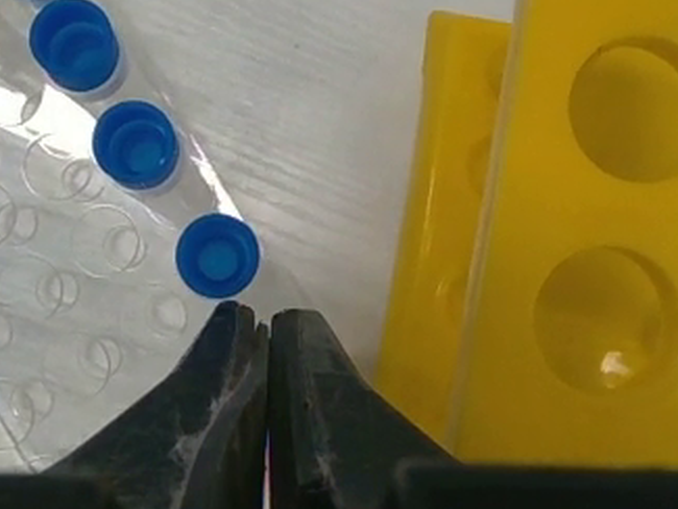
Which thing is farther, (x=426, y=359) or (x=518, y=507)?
(x=426, y=359)

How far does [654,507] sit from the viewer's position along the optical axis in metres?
0.034

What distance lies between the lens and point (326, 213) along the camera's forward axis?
0.732ft

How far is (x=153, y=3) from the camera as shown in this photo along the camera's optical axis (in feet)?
0.727

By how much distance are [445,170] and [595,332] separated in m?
0.083

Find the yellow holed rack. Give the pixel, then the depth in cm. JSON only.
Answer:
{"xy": [635, 182], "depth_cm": 13.5}

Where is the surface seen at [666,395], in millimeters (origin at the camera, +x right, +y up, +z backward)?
(47, -20, -135)

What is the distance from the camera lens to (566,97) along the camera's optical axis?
5.29 inches

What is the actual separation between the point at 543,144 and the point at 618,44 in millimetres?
20

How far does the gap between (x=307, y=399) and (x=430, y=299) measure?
0.114m

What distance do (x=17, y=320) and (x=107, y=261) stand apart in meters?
0.026

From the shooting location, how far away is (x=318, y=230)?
223mm

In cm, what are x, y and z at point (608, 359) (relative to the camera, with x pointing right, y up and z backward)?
(4.0, -1.6, -13.7)

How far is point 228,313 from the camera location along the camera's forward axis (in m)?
0.137

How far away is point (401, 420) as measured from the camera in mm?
98

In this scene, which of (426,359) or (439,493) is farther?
(426,359)

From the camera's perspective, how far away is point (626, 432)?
134mm
